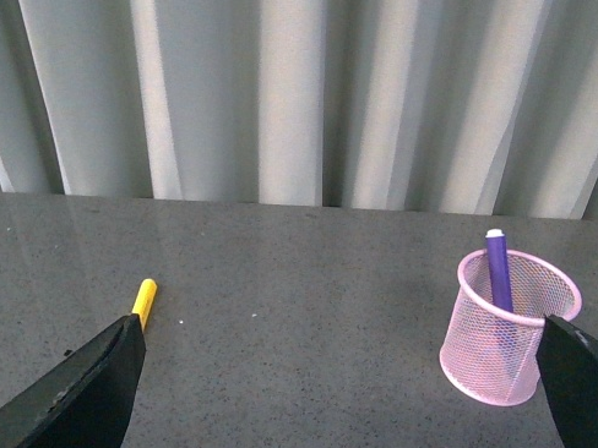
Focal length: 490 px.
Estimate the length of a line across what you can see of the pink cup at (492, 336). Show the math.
True span: about 12.5 cm
Endpoints: (462, 391), (536, 257)
Span in the image = sqrt((536 - 462)^2 + (391 - 257)^2) = 153 px
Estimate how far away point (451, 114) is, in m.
0.625
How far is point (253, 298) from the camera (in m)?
0.496
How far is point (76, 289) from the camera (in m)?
0.499
